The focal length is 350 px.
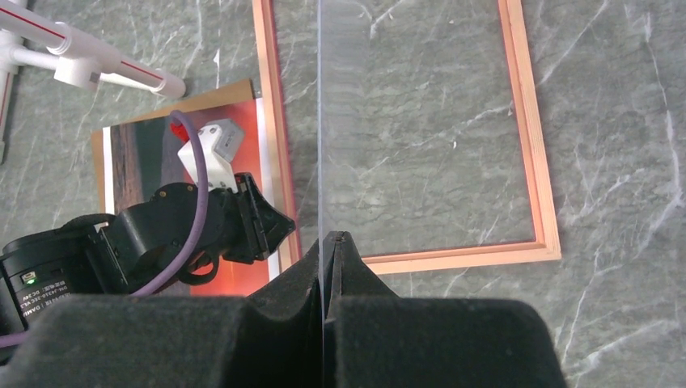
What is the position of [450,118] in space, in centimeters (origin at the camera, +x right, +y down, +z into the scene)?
(12.5, -9.1, 43.2)

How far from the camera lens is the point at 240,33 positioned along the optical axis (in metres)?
0.511

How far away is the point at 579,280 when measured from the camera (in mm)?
393

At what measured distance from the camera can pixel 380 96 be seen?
456 millimetres

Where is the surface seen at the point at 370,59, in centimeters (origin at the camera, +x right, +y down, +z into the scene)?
(2.7, -17.5, 46.0)

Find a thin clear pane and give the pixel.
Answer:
(326,121)

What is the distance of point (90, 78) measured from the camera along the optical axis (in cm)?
38.2

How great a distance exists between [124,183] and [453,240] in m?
0.503

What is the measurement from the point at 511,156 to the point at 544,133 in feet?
0.142

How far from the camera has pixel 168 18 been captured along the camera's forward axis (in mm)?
545

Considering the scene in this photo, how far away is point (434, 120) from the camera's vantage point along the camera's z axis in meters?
0.437

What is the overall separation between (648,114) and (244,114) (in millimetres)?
493

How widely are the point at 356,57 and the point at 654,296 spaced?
17.38 inches

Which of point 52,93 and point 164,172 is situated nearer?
point 164,172

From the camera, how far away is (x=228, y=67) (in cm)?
51.6

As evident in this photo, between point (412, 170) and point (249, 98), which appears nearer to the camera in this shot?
point (412, 170)

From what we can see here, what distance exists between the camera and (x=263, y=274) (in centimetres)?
48.7

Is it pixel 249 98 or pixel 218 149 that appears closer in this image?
pixel 218 149
